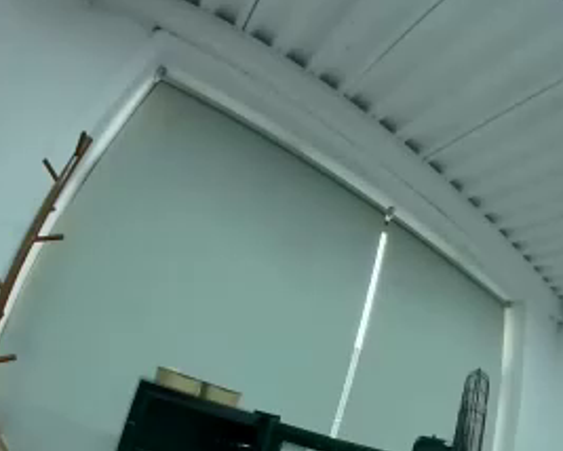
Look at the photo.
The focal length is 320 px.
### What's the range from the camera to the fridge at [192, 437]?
roughly 0.69m

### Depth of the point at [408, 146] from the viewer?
roughly 2.14m

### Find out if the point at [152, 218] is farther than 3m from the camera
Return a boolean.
false

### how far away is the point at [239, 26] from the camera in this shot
roughly 1.82m

